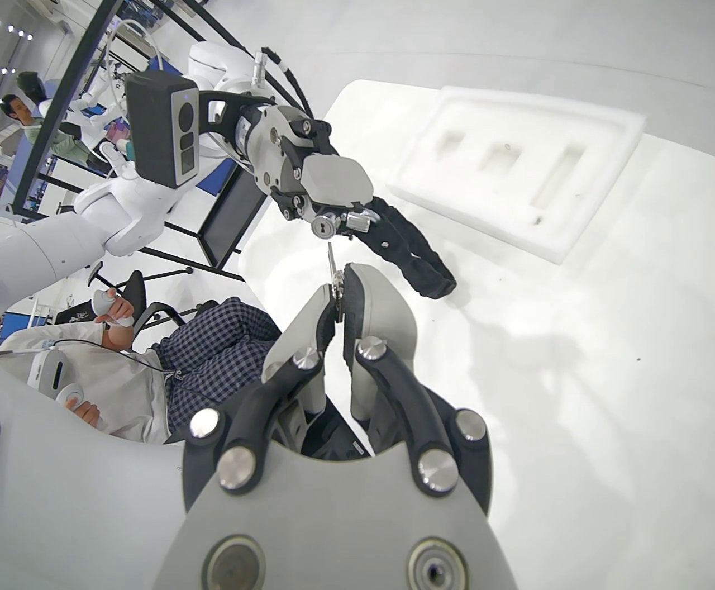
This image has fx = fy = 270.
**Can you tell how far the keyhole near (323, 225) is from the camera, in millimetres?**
I'd say 200 millimetres.

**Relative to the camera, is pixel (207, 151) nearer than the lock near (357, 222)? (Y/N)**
N.

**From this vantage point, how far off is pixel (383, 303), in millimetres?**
Roughly 99 millimetres.

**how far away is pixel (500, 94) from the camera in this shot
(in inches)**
Looks like 15.7 inches.

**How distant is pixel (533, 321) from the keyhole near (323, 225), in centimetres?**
Straight line: 32.4 centimetres.

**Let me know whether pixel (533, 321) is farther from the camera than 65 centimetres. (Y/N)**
N.

